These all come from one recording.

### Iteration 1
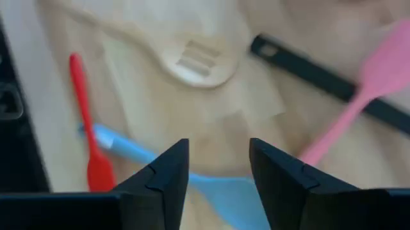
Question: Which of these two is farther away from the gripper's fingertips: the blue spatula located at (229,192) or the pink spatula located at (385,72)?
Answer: pink spatula


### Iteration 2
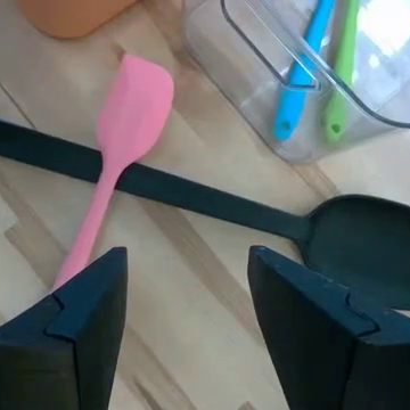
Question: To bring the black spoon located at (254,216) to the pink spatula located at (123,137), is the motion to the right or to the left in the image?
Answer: left

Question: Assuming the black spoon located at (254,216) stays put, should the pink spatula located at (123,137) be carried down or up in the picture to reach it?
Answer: down

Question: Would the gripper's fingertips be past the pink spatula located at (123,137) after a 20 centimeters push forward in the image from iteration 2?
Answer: yep

